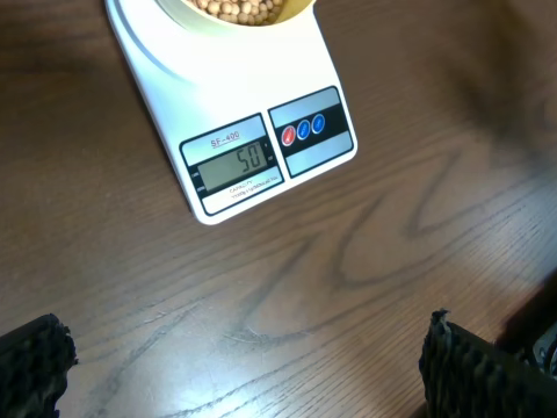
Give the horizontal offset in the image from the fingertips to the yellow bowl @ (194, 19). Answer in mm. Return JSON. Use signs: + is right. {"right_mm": -31}
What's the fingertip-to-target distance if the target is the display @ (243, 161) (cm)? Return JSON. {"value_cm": 19.2}
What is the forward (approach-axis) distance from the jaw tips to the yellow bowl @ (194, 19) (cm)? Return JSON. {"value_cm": 16.6}
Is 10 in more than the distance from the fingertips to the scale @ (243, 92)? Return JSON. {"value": true}
